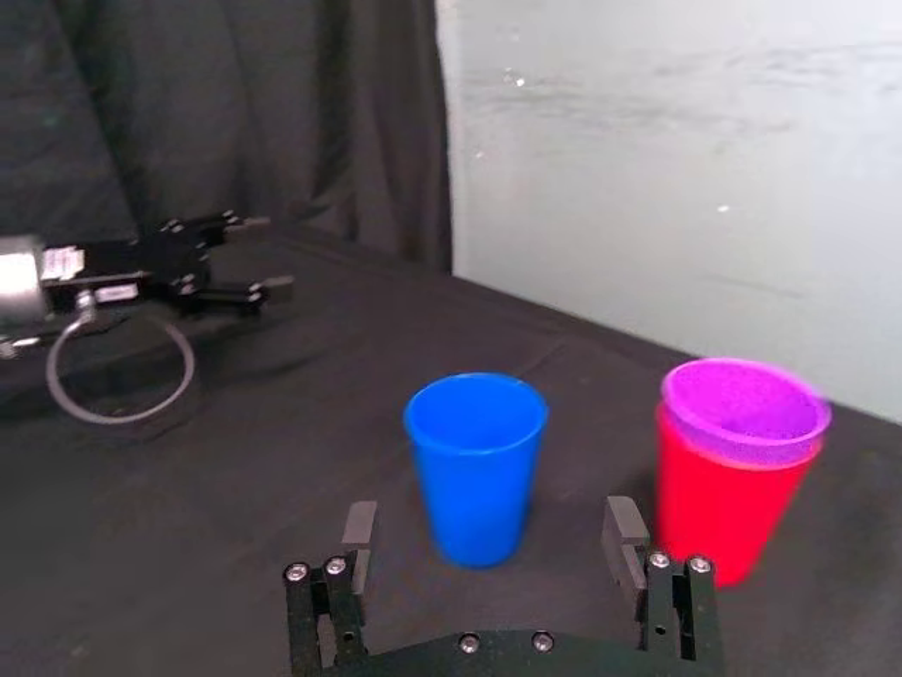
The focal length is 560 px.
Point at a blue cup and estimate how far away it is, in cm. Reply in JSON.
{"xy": [475, 467], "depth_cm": 23.5}
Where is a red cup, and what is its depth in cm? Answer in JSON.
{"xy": [726, 505], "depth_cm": 23.1}
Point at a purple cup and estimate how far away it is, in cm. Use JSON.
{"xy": [743, 409], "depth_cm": 26.9}
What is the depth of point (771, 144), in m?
0.611
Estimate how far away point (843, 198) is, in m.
0.583
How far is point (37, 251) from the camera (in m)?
0.346
